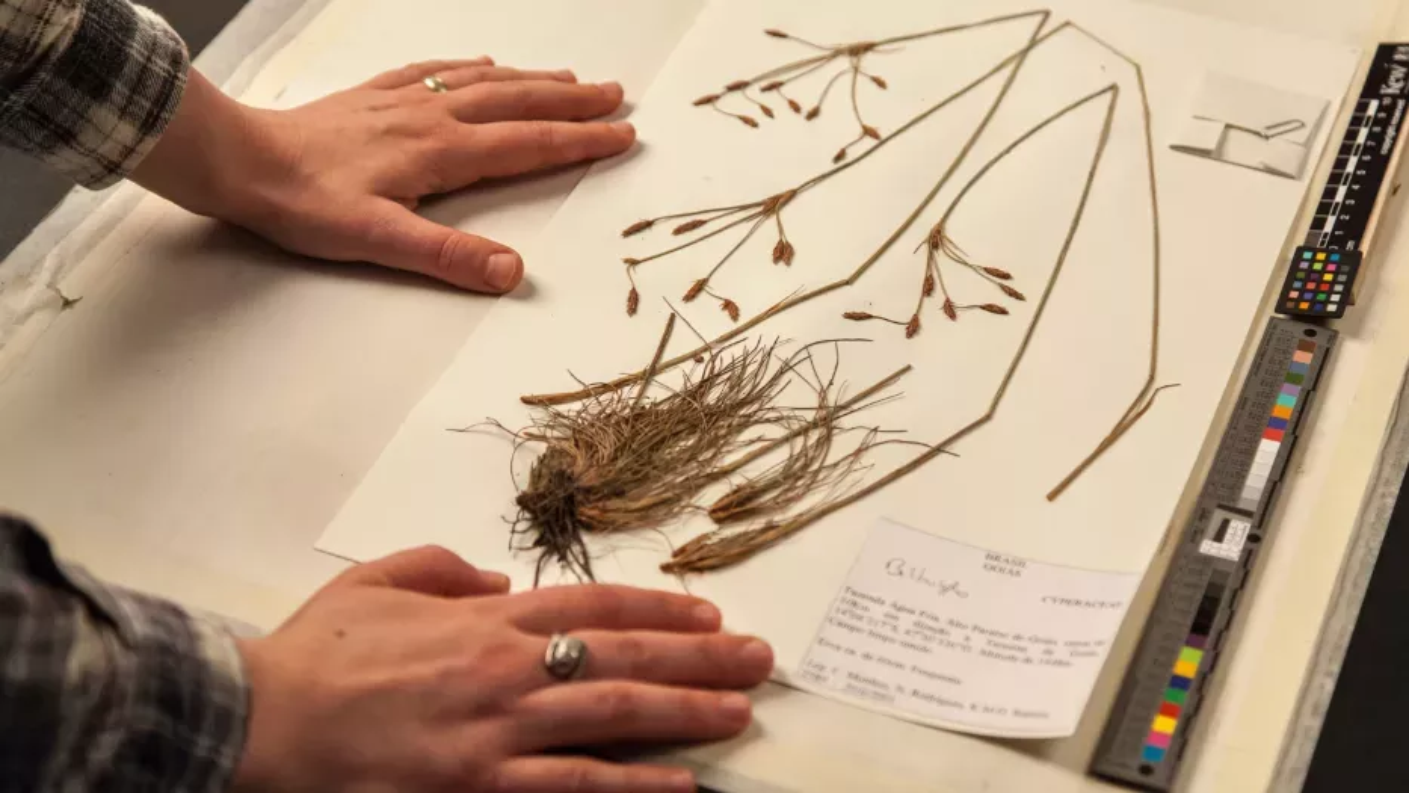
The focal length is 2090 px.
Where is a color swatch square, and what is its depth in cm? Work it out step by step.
Position in the image: (1319, 283)
Edge pixels: (1276, 311), (1359, 253)
Size in pixels = √((1359 - 1276)² + (311 - 253)²) = 101 px
Actual size ≈ 3.9 cm
Depth = focal length × actual size / size in pixels = 2090 × 3.9 / 101 = 80.7 cm
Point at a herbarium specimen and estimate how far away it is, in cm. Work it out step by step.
Position in the image: (931, 287)
Edge pixels: (550, 414), (1148, 120)
Size in pixels = √((1148 - 550)² + (414 - 120)²) = 666 px
Actual size ≈ 25.4 cm
Depth = focal length × actual size / size in pixels = 2090 × 25.4 / 666 = 79.7 cm
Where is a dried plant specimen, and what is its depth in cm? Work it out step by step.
Position in the image: (926, 287)
Edge pixels: (527, 401), (1153, 178)
Size in pixels = √((1153 - 527)² + (401 - 178)²) = 665 px
Actual size ≈ 24.5 cm
Depth = focal length × actual size / size in pixels = 2090 × 24.5 / 665 = 77.0 cm
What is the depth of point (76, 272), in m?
0.840
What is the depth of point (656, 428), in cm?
76.4
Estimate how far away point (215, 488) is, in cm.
75.8
